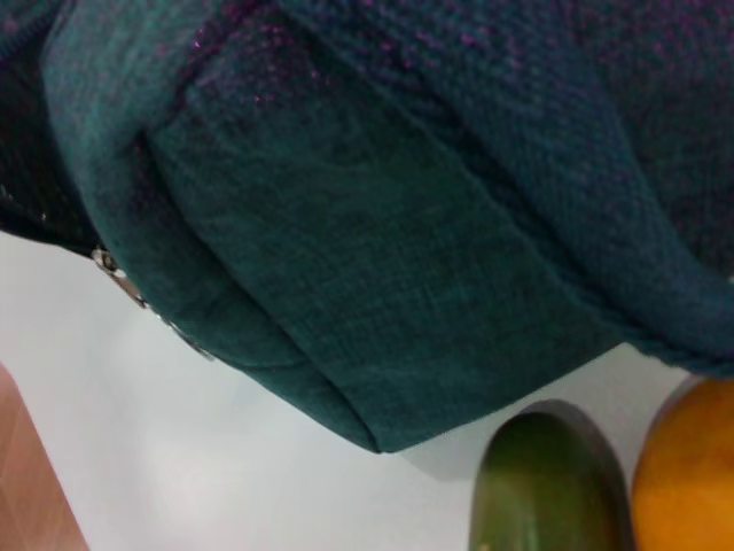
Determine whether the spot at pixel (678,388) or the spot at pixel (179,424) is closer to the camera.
The spot at pixel (678,388)
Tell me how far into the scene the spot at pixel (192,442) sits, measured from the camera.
0.283 meters
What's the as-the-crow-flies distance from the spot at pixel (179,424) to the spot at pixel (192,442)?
0.010 meters
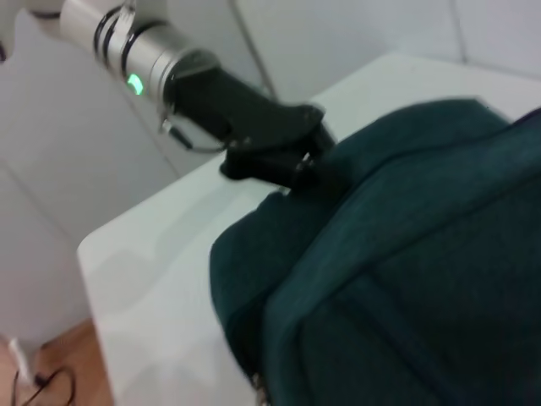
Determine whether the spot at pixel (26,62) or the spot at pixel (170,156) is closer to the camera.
The spot at pixel (26,62)
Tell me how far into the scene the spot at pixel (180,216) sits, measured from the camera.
0.689 meters
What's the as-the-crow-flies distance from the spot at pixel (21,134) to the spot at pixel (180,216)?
0.814 meters
